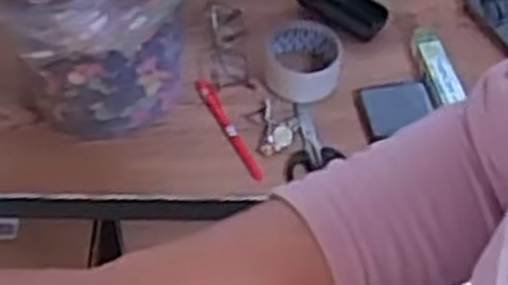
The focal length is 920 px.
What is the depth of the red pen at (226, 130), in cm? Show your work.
Edges: (199, 79), (259, 181)
True span across the line of sight ~ 13.0 cm
Span in the image = sqrt((259 - 199)**2 + (181 - 79)**2) = 118 px
Distance from the camera = focal length * true span / span in the image = 920 * 13.0 / 118 = 101.4 cm
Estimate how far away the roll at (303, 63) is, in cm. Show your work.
Edges: (304, 20), (304, 106)
True span across the line of sight ~ 10.0 cm
Span in the image = 106 - 20 = 86 px
Distance from the camera = focal length * true span / span in the image = 920 * 10.0 / 86 = 107.0 cm
